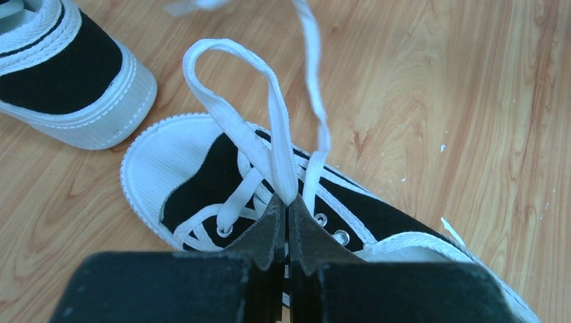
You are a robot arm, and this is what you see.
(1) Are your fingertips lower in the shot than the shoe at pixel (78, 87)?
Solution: Yes.
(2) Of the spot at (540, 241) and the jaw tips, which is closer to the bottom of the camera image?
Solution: The spot at (540, 241).
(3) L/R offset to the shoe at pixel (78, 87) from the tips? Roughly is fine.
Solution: 5in to the left.
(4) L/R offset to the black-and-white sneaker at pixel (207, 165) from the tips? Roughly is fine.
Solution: 2in to the left.
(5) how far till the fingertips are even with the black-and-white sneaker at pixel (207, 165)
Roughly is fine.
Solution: About 1in.
